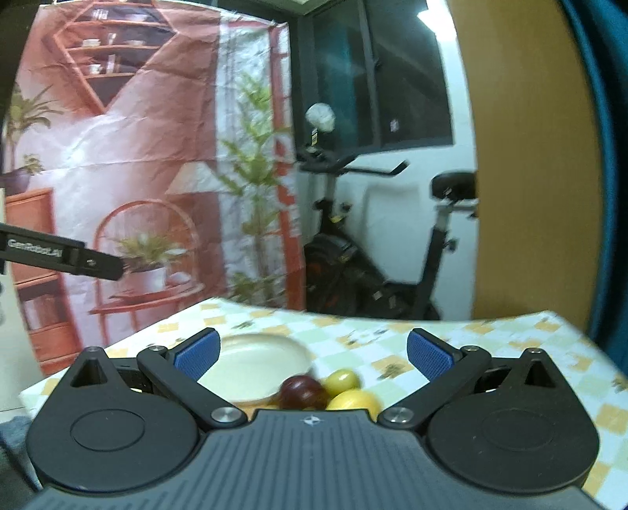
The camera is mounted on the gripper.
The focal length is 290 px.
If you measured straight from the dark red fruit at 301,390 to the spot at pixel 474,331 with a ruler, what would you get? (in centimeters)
36.3 centimeters.
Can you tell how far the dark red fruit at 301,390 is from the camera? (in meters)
0.287 meters.
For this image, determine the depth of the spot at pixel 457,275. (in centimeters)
120.1 centimeters.
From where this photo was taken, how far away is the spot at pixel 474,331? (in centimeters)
47.1 centimeters.
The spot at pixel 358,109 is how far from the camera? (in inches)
63.4 inches.
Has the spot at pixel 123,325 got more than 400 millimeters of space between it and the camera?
Yes.
